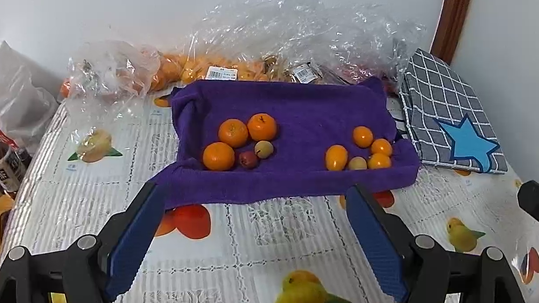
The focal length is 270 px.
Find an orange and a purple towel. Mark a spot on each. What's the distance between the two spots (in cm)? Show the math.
Orange: pixel (231, 131), depth ≈ 37.2 cm
Purple towel: pixel (315, 117), depth ≈ 45.8 cm
Difference in the image plane ≈ 13.6 cm
Depth difference = 45.8 - 37.2 = 8.6 cm
Straight-line distance = √(difference in the image plane² + depth difference²) = √(13.6² + 8.6²) = 16.1 cm
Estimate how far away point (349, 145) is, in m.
0.40
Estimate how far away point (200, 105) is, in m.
0.42
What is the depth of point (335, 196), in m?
0.33
